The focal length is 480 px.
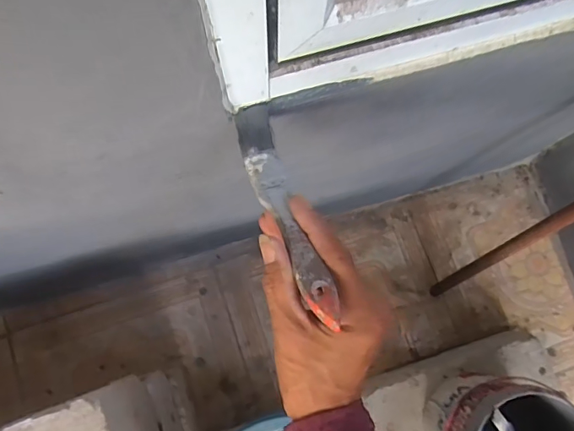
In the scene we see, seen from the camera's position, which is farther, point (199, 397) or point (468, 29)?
point (199, 397)

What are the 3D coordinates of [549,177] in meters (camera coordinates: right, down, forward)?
(0.507, -0.074, 0.927)

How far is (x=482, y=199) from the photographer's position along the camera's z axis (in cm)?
98.4

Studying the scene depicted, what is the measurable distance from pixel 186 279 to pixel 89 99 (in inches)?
27.26

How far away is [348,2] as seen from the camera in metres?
0.29

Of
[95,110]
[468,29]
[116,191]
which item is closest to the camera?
[95,110]

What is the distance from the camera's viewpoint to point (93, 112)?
28.3 cm

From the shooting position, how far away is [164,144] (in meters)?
0.37

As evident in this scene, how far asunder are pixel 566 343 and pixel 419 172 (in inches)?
18.89

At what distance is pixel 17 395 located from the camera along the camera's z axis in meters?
0.89

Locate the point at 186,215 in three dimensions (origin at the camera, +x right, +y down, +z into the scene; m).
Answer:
(-0.118, 0.000, 0.566)

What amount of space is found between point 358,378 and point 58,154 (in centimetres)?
24.0

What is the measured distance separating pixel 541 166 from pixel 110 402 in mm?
860

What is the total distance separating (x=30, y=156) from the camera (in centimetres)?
30.7

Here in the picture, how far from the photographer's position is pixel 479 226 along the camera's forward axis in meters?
0.96

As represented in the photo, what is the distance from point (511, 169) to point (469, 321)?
322 millimetres

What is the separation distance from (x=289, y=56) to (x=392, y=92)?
0.11 m

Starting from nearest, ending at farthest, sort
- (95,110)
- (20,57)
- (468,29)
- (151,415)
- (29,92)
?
(20,57)
(29,92)
(95,110)
(468,29)
(151,415)

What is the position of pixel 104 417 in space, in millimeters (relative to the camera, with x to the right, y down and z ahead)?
(-191, 211, 502)

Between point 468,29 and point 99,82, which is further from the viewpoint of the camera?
point 468,29

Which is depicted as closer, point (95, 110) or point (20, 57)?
point (20, 57)

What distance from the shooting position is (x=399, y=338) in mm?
932

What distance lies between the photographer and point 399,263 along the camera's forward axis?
3.104 ft
